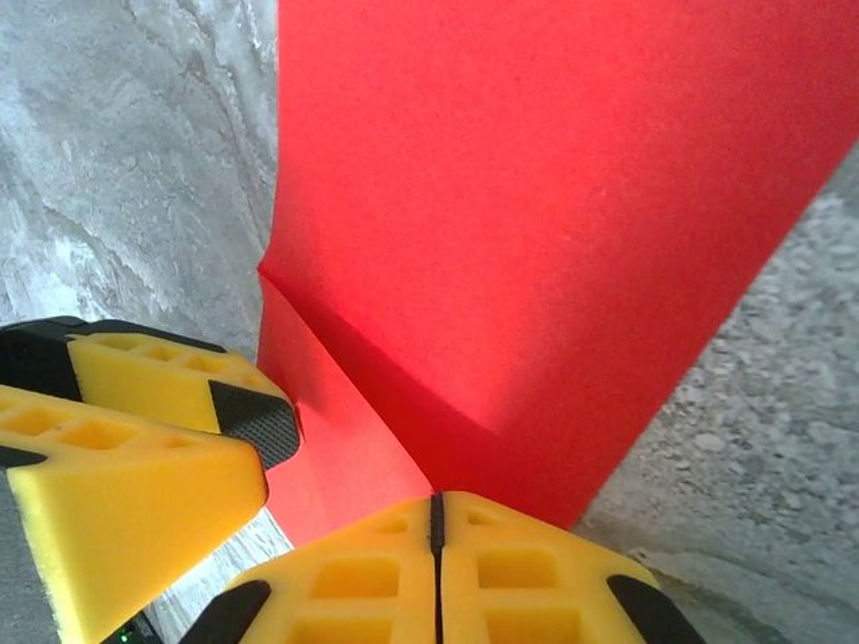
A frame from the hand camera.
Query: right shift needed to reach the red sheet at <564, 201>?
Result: yes
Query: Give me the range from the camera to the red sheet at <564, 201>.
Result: Around 7.3 centimetres.
